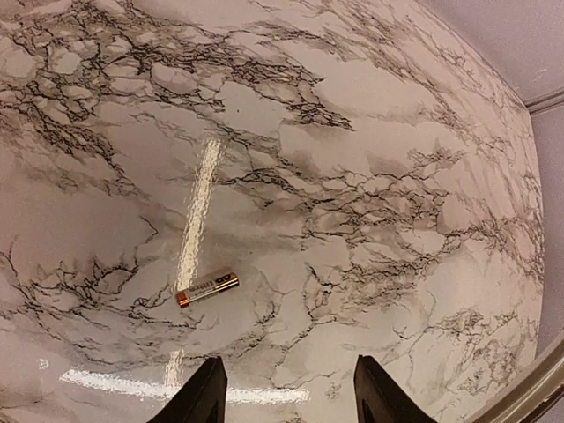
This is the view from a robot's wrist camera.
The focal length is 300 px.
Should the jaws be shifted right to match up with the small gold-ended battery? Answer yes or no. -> No
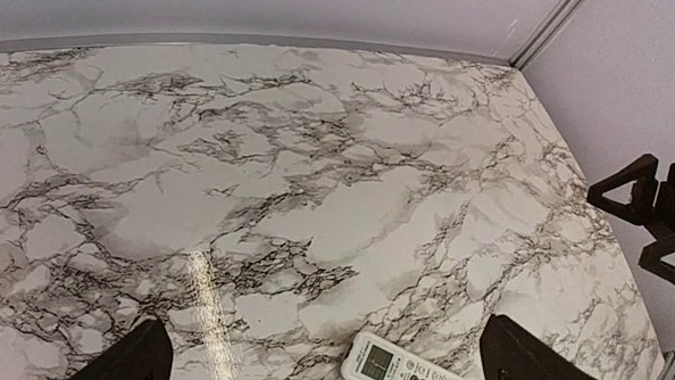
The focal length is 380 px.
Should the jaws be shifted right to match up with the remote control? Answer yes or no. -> Yes
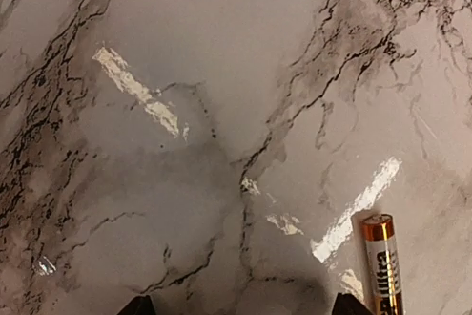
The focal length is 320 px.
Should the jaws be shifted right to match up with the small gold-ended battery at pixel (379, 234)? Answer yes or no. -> Yes
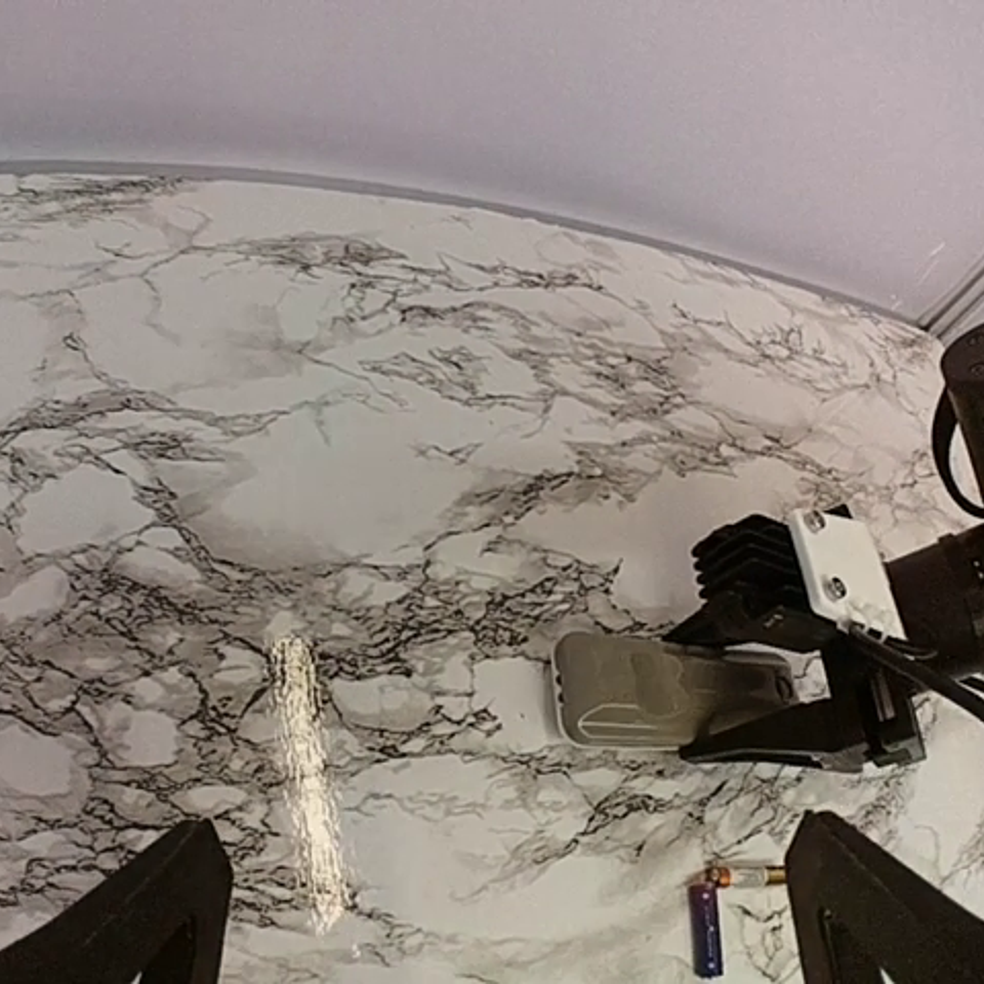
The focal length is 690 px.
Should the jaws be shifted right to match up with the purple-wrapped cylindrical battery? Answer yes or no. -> Yes
